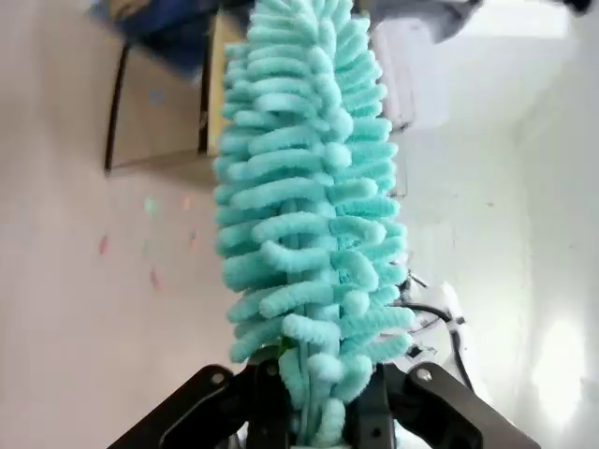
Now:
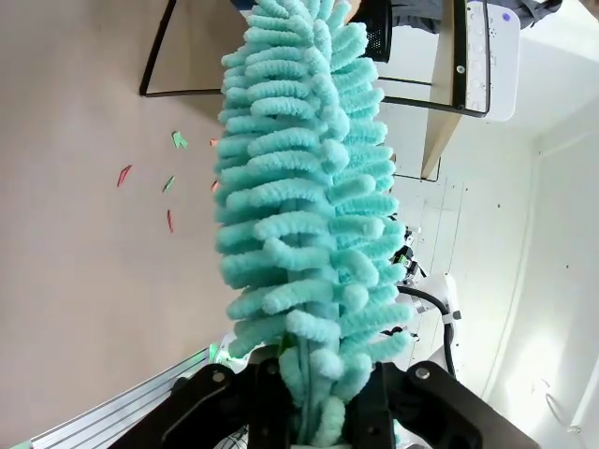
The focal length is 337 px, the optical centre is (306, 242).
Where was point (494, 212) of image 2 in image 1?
[487, 212]
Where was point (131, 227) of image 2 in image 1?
[118, 291]
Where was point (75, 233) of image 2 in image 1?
[67, 302]
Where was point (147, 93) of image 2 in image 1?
[112, 165]
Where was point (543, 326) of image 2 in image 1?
[557, 313]
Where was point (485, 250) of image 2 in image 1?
[485, 252]
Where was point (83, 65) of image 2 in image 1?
[51, 153]
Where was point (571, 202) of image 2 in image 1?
[558, 185]
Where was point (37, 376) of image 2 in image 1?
[52, 433]
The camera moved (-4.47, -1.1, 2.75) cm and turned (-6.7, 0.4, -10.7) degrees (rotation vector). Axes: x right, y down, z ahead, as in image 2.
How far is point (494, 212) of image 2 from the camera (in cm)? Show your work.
Match in image 1: (487, 212)
Lens distortion: too large to triangulate
Depth by eye ≈ 366.6 cm
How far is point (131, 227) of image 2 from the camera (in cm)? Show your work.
Match in image 1: (118, 291)
Lens distortion: too large to triangulate
Depth by eye ≈ 38.3 cm
